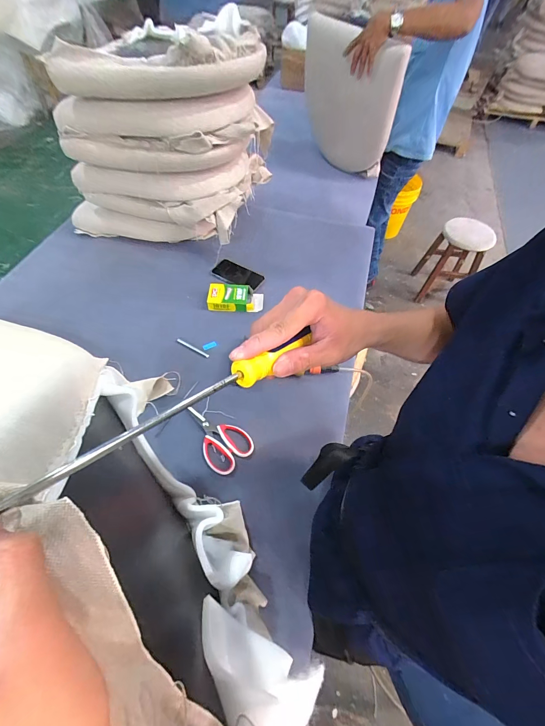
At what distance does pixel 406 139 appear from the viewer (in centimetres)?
125.1

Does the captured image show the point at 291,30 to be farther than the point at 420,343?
Yes

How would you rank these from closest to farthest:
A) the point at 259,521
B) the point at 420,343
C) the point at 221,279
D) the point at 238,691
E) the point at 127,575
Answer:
the point at 238,691 < the point at 420,343 < the point at 127,575 < the point at 259,521 < the point at 221,279

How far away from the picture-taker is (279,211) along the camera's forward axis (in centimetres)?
114.4

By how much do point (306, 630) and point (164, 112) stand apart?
1.126 metres

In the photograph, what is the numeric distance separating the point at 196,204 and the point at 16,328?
56.4 centimetres

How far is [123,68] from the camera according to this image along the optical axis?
28.29 inches

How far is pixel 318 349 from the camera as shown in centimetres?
28.5

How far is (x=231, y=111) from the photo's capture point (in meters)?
0.787

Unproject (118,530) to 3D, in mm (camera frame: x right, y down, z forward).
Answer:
(-245, 266, 508)

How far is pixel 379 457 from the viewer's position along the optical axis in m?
0.387

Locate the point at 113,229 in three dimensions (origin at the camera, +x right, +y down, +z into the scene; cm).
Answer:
(-53.1, -44.7, 106.8)

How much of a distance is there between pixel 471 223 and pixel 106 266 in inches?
65.24

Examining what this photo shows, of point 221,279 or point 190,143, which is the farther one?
point 221,279

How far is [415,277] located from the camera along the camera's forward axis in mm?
1999

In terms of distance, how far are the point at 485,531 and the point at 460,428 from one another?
0.077m

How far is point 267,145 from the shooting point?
1.053m

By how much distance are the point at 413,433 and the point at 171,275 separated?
0.870 meters

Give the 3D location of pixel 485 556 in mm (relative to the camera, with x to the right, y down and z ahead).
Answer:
(144, 131, 216)

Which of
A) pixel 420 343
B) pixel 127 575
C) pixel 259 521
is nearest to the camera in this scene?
pixel 420 343

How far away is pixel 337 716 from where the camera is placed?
40.15 inches

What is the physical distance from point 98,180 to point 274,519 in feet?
3.467
